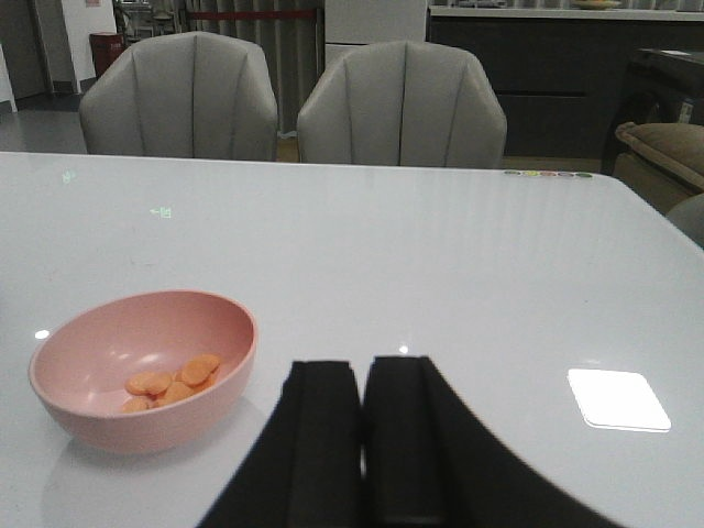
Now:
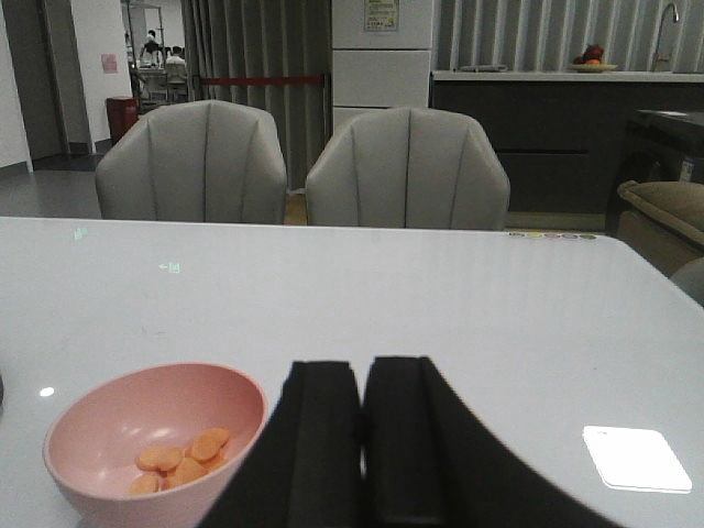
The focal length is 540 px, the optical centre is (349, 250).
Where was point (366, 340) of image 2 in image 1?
[359, 278]
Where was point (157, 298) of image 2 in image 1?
[146, 232]
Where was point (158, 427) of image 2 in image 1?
[148, 352]
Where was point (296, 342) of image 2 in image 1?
[288, 276]
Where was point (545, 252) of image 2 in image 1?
[540, 189]
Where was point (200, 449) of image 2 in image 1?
[191, 373]
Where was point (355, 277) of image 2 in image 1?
[348, 213]
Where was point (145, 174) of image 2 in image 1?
[131, 109]
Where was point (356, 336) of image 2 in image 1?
[348, 269]
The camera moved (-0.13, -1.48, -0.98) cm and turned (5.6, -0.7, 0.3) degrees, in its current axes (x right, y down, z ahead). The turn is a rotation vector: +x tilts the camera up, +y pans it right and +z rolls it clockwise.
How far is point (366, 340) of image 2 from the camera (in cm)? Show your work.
Match in image 1: (359, 278)
Lens distortion: small
With the camera's turn undone = (359, 278) rotated by (-5.6, 0.7, -0.3) degrees = (366, 331)
Parallax in y = 331 - 340 = -9 px, too small to triangulate
Depth ≈ 55.6 cm
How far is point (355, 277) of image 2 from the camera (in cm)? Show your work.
Match in image 1: (348, 213)
Lens distortion: small
With the camera's turn undone = (348, 213) rotated by (-5.6, 0.7, -0.3) degrees = (355, 266)
Parallax in y = 266 - 277 = -11 px
Pixels from centre = 266 - 250 = 16 px
Depth = (focal length * move down - pixels from centre * move ahead) / parallax = (540 * (-1.48) - 16 * (-0.98)) / (-11) = (-799.2 - (-15.68)) / (-11) = -783.52 / (-11) = 71.2 cm
